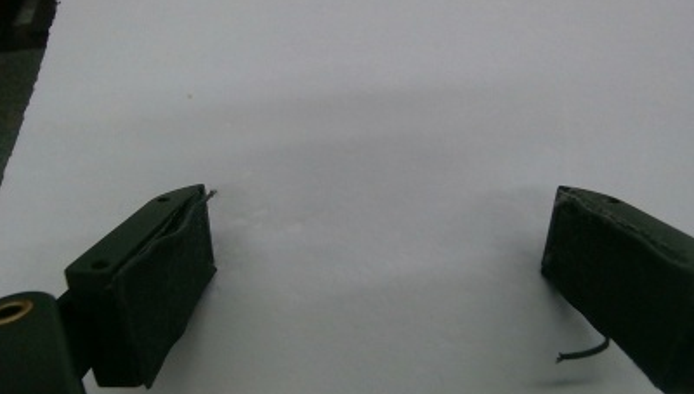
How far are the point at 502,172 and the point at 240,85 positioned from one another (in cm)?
10.8

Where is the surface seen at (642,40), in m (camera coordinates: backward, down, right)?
(-0.162, -0.067, 0.126)

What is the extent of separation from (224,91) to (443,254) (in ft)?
0.348

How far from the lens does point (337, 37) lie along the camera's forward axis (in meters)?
0.164

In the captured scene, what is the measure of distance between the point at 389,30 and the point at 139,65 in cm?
10.9

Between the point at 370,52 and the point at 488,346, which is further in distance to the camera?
the point at 370,52

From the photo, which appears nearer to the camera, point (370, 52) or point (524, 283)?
point (524, 283)

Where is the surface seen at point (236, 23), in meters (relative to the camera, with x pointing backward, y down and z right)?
(-0.169, -0.079, -0.050)

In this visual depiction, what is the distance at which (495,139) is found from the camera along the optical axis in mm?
141

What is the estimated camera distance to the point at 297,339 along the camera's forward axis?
0.114 metres

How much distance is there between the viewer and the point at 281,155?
13.9cm

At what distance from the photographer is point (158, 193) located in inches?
5.29

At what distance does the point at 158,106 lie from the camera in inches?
5.89

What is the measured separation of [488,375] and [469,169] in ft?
0.223

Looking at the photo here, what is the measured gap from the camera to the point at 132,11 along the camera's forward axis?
0.174m

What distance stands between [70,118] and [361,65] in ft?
0.393

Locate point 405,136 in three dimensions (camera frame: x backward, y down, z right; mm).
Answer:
(-142, -23, 22)

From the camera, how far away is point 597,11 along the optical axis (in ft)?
0.556

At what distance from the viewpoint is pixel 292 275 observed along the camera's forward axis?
0.122 meters

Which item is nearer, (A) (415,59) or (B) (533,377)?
(B) (533,377)

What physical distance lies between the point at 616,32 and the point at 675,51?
24 mm
